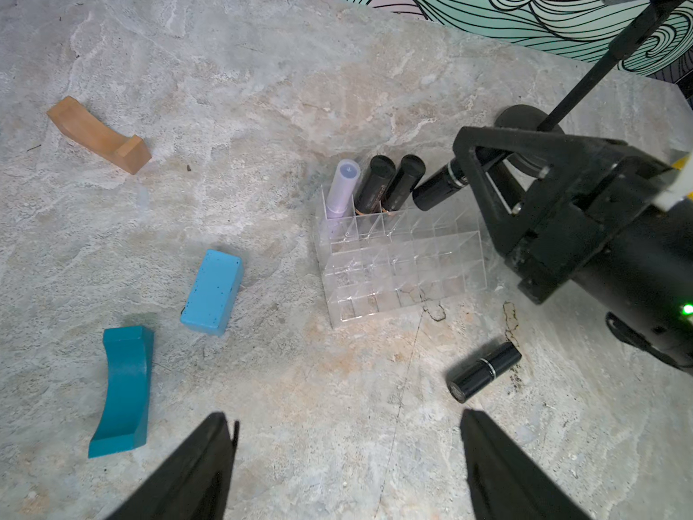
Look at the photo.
What horizontal-and-vertical displacement aligns the gripper with the pale lavender tube at column 348, row 171? Give it in mm. Digits only. Use signs: + is left and up. Answer: (-1, 40)
What horizontal-and-vertical displacement aligns the gripper with the teal curved block at column 122, row 428? Give it in mm. Digits only. Positive means left and up. Answer: (146, -95)
What's the forward offset of the teal curved block at column 122, row 428 from the fingertips along the tool axis? Give it in mm. Digits only. Answer: 66
